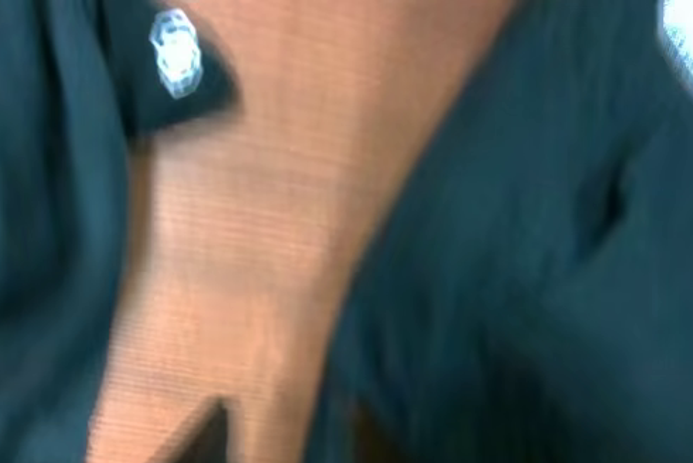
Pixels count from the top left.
The gripper should line up with the garment at (x=2, y=92); which way should it move sideways? left
Which way must the small white logo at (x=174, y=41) move, left or right in the image, to line up with the gripper? right
do the fingertips undershoot the small white logo when the gripper goes 200 millimetres forward? Return a boolean. False
